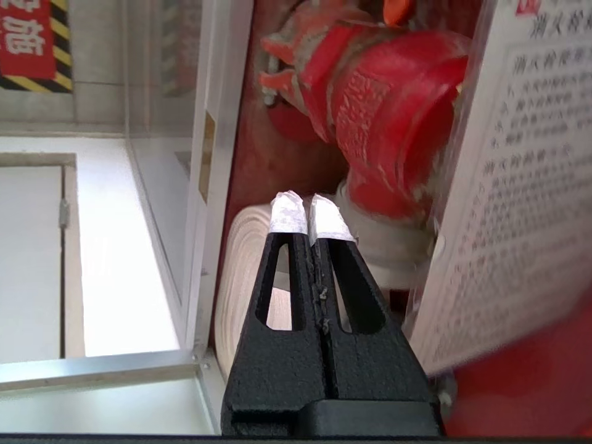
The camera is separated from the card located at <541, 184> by 6.7 in.
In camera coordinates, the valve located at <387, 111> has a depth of 9.3 in.
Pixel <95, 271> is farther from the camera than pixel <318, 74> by 18.8 in.
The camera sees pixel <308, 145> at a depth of 18.4 in.
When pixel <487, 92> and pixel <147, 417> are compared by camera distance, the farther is pixel <147, 417>.
